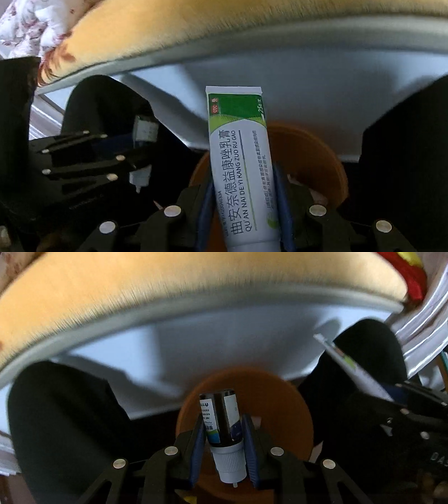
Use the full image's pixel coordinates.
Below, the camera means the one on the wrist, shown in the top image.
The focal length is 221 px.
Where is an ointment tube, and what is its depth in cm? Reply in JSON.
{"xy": [244, 179], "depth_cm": 10.5}
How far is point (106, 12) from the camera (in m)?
0.24
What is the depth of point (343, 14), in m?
0.14
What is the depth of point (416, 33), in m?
0.13
